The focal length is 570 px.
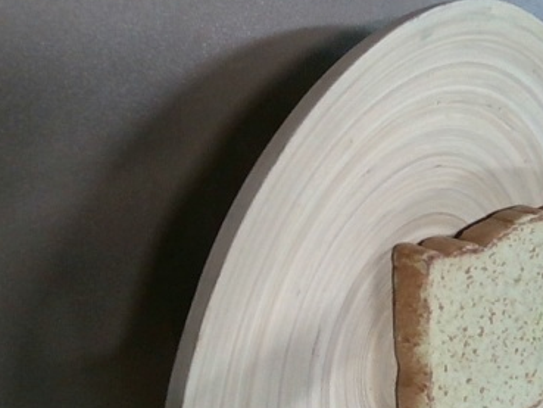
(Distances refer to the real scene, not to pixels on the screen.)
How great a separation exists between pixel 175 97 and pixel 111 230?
46 millimetres

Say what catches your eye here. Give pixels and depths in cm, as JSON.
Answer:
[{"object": "plate", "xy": [336, 267], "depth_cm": 21.3}, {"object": "bread", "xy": [506, 326], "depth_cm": 26.8}]

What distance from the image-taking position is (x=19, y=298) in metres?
0.161

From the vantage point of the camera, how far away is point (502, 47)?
23.5 cm

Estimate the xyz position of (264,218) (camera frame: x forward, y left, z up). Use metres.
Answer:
(0.170, 0.002, -0.005)

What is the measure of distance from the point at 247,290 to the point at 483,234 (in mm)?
140

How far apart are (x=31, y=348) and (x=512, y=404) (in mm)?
234

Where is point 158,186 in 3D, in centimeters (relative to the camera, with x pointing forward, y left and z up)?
(18.5, 3.5, 0.5)

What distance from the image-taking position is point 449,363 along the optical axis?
0.247 m

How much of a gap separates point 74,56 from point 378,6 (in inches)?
5.27

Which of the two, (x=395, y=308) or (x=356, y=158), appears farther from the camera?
(x=395, y=308)

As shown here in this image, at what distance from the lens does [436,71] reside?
215 millimetres

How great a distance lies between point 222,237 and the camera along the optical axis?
15.9 cm

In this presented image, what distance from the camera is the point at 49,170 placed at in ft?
0.534

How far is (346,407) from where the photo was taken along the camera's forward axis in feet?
0.766

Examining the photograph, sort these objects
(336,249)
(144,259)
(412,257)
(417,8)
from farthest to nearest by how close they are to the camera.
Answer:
(417,8), (412,257), (336,249), (144,259)

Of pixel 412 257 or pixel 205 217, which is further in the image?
pixel 412 257

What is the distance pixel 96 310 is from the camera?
176 mm
